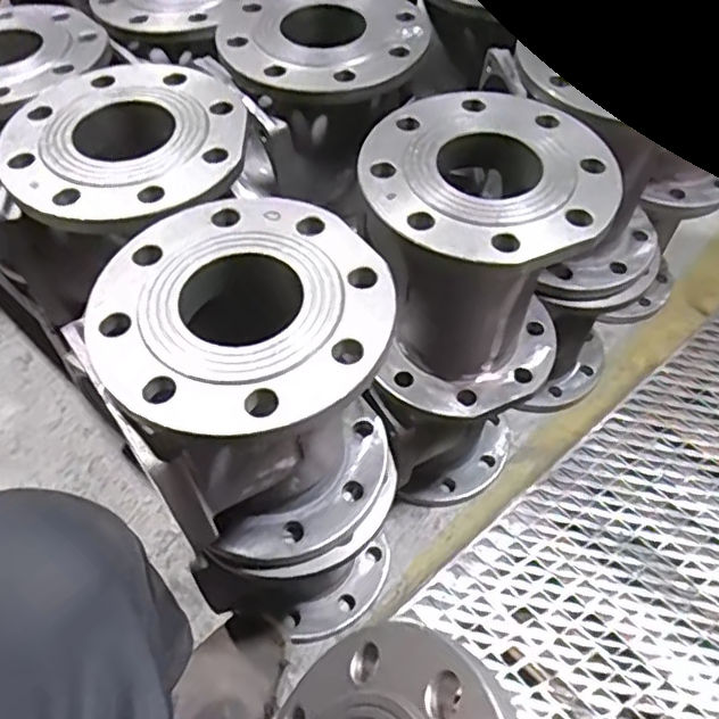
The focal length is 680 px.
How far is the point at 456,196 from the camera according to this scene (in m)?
0.491

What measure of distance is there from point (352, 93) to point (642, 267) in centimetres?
36.7

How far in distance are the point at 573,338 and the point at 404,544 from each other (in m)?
0.323

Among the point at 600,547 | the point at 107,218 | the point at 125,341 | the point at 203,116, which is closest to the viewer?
the point at 125,341

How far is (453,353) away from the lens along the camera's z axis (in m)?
0.627

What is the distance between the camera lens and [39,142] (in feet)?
1.708

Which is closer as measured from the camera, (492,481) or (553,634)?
(553,634)

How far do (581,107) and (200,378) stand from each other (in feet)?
1.298

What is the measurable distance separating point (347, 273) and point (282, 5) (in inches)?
13.28

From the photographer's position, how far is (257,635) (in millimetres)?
708

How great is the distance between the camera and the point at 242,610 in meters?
0.715

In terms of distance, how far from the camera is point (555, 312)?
786 mm

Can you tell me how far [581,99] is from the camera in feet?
1.863

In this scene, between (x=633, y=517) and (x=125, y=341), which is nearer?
(x=125, y=341)

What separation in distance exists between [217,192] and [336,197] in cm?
20.3

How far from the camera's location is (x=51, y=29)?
2.135 feet

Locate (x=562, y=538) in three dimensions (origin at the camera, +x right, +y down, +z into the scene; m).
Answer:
(0.181, 0.159, 0.603)

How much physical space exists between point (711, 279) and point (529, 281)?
2.009 feet

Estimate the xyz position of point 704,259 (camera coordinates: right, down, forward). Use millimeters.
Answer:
(534, -154, 1048)

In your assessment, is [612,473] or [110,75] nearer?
[110,75]

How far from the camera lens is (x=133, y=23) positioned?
0.668 metres

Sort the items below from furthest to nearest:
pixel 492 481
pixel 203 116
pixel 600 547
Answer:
pixel 492 481 > pixel 600 547 > pixel 203 116

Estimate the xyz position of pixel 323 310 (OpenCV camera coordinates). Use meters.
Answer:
(-0.023, -0.031, 0.427)
